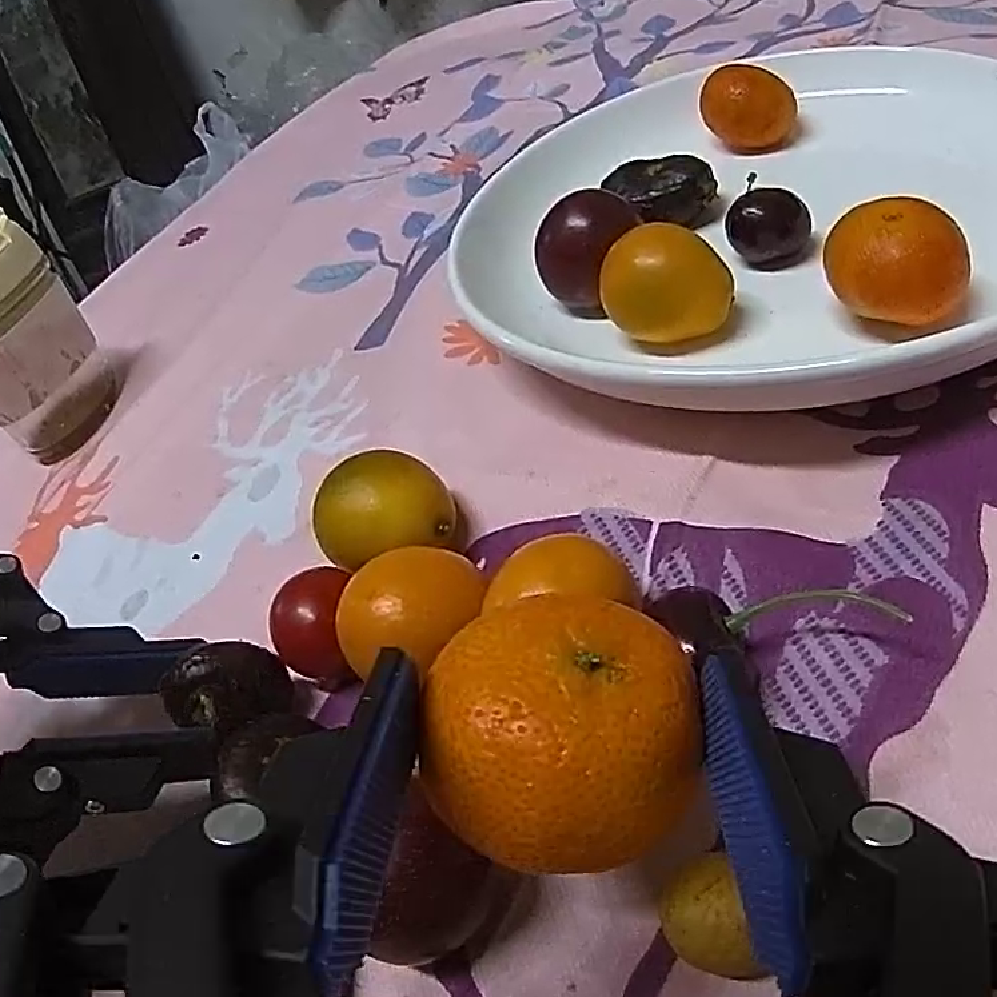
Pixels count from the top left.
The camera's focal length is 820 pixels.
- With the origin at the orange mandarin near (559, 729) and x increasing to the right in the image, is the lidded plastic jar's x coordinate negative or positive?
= negative
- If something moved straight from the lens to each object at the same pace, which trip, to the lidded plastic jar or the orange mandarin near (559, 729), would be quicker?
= the orange mandarin
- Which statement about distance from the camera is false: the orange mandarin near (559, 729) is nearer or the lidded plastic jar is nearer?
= the lidded plastic jar is nearer
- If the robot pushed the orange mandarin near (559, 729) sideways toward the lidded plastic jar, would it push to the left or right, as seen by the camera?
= left
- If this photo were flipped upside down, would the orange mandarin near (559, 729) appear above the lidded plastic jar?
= yes
